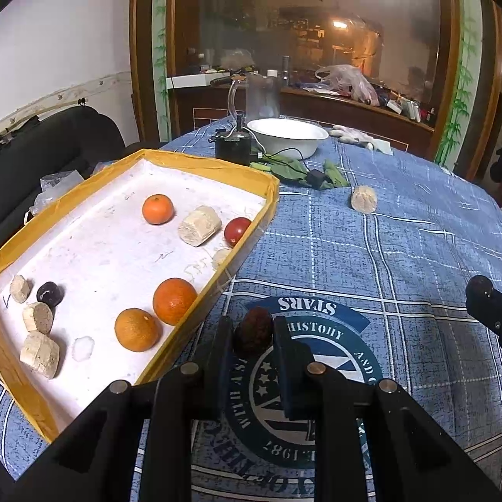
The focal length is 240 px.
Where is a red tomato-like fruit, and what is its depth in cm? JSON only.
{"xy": [236, 227], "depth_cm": 22.1}
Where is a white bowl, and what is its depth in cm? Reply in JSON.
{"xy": [294, 129], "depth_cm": 43.1}
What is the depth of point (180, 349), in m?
0.151
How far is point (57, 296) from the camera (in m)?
0.165
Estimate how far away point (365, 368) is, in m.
0.154
